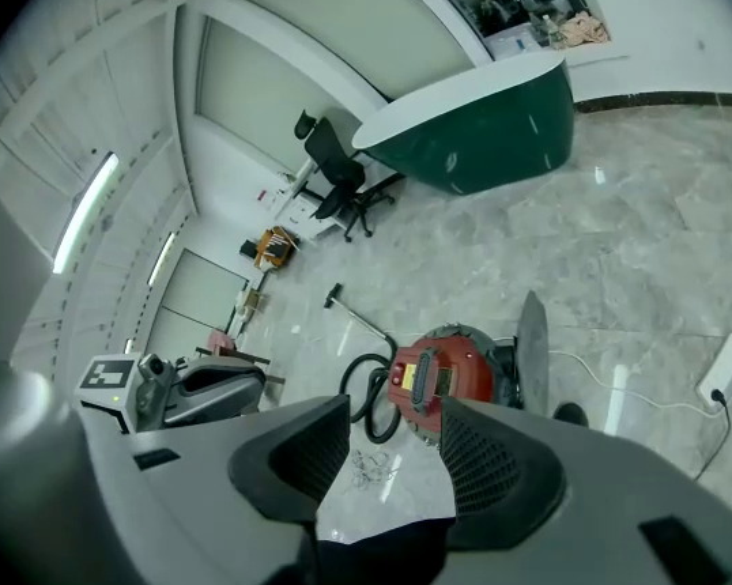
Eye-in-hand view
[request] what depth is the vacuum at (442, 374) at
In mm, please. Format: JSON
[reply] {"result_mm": 389}
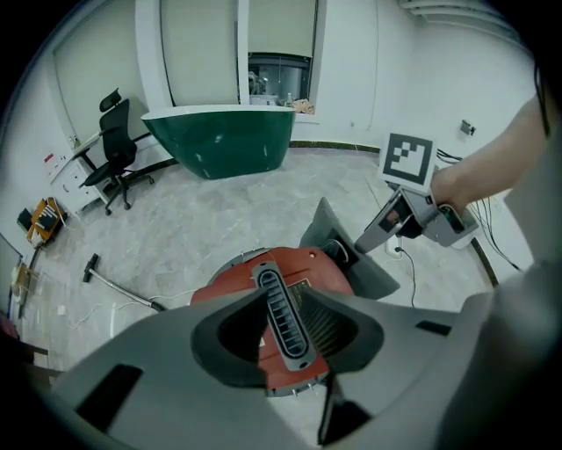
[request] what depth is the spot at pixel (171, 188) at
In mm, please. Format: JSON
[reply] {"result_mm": 1028}
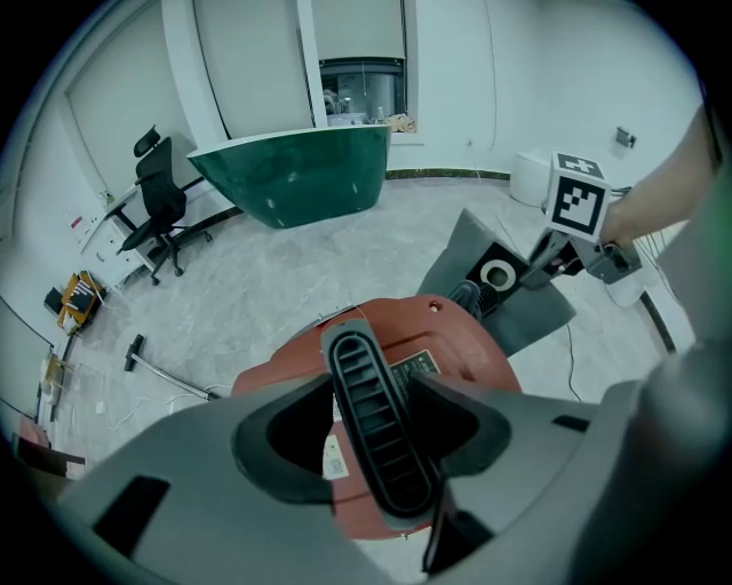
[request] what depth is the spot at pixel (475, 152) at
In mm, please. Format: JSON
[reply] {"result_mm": 1371}
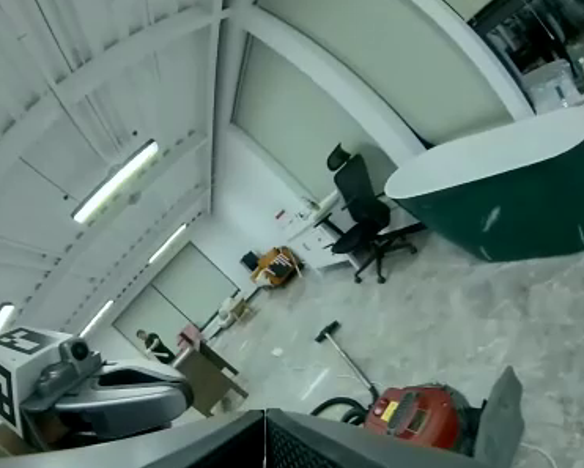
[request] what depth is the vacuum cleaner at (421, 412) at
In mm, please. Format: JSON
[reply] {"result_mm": 450}
